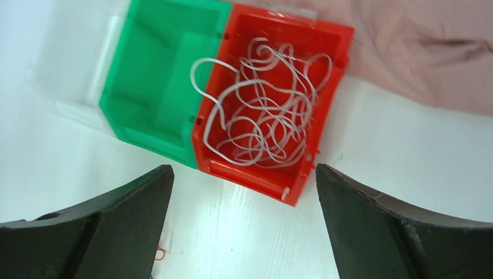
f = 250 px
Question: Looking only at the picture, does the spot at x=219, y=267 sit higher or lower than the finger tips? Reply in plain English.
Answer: The spot at x=219, y=267 is lower in the picture.

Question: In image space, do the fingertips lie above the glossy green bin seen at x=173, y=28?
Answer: No.

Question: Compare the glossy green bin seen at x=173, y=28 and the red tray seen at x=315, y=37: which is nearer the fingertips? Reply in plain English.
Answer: The red tray is nearest.

